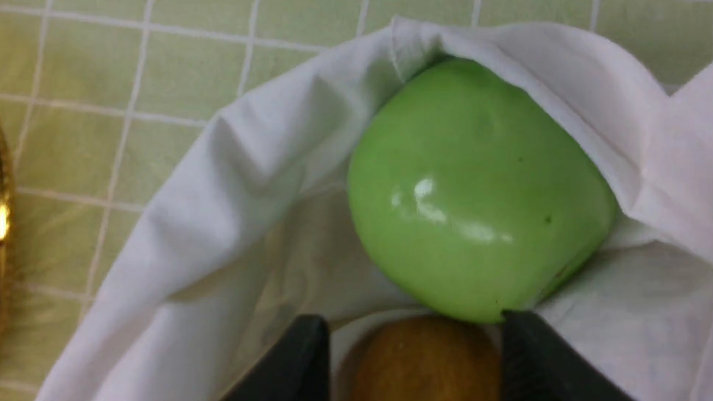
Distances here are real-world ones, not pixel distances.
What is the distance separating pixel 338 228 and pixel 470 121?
79mm

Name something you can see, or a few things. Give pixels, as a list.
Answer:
- orange-brown fruit (424, 379)

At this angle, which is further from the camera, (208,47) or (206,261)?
(208,47)

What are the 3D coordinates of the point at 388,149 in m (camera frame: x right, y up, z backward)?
(0.010, 0.016, -0.207)

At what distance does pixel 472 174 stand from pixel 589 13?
0.415ft

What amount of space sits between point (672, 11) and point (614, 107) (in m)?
0.095

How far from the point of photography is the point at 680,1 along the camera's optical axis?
27.5 cm

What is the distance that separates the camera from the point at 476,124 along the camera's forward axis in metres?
0.200

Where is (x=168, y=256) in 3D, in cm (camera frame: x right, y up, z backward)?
(-5.9, -1.7, -21.0)

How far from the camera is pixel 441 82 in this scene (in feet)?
0.683

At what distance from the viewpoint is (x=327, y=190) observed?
0.255 m

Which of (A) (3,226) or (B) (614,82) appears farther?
(A) (3,226)

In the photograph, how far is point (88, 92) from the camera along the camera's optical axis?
0.296 metres

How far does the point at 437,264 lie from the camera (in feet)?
0.666

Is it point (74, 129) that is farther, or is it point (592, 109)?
point (74, 129)

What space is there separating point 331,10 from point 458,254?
14.2 cm

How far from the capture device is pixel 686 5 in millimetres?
274

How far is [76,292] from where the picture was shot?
0.281 metres
